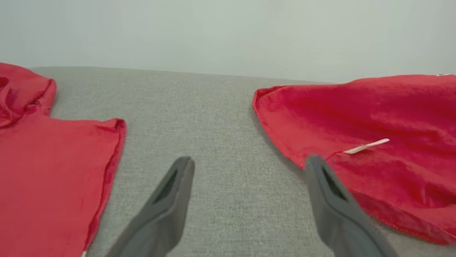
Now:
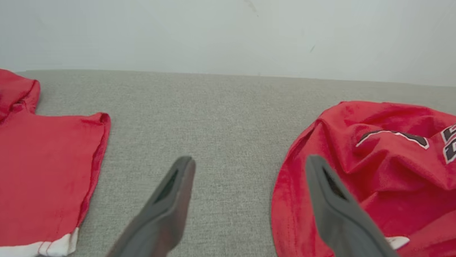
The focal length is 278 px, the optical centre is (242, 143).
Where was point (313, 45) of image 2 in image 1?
[340, 46]
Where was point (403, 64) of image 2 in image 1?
[435, 70]
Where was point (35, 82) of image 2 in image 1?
[51, 82]
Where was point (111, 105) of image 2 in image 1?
[128, 108]
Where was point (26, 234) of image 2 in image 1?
[30, 256]
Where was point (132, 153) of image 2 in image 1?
[147, 165]
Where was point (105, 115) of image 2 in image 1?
[120, 121]
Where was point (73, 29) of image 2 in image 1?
[93, 24]
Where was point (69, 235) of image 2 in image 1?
out of view
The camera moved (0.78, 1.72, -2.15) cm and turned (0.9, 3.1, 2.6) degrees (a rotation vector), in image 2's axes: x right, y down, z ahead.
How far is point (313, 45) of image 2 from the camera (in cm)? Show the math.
Same point in image 1: (340, 46)
Lens distortion: small
Without the rotation = (340, 46) rotated by (-0.9, -3.1, -2.6) degrees = (319, 49)
Disparity in x = 319 - 313 = 6 px, too small to triangulate
Depth by eye ≈ 64.9 cm
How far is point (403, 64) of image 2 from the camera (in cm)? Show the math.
Same point in image 1: (435, 70)
Lens distortion: small
Without the rotation = (435, 70) rotated by (-0.9, -3.1, -2.6) degrees = (410, 69)
Disparity in x = 410 - 403 = 7 px, too small to triangulate
Depth by eye ≈ 71.2 cm
